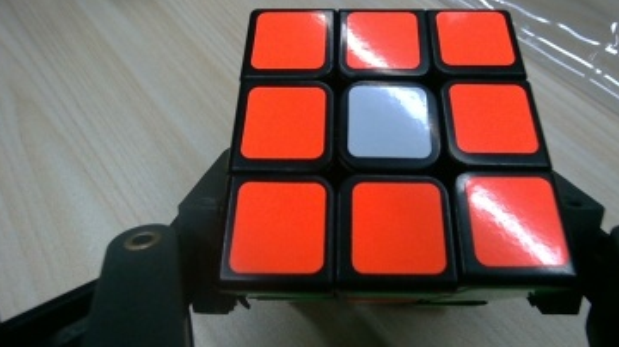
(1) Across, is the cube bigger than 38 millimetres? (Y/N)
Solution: N
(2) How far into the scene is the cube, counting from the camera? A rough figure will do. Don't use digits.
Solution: sixty-eight millimetres
